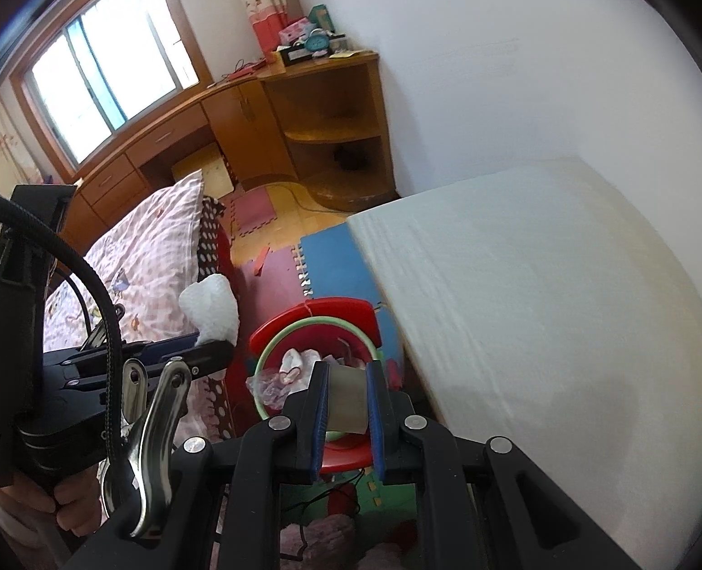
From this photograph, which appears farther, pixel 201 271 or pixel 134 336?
pixel 201 271

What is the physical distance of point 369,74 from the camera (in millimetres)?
845

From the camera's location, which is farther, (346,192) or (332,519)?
(346,192)

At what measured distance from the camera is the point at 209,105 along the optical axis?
126.6 centimetres

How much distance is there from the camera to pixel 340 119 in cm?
122.8

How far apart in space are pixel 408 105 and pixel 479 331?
2.900ft

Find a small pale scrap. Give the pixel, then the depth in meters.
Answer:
[347,394], 0.116 meters

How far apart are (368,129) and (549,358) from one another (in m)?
1.20

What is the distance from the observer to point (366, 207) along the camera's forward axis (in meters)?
1.44

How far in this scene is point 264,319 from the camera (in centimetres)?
118.8

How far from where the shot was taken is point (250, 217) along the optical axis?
166.9 cm

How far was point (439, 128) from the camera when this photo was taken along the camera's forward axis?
69.3 centimetres

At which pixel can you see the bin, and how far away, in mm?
[313, 319], 561 mm

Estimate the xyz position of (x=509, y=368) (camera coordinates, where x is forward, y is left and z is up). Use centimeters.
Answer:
(17.5, -11.7, -6.1)

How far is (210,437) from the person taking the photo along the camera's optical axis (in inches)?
20.06

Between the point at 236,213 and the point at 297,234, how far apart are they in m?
0.58

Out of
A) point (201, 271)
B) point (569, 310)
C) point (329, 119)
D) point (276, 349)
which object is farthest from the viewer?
point (329, 119)

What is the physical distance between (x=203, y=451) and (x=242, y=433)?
0.78 meters

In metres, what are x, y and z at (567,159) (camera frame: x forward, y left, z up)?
(0.303, -0.339, 0.202)
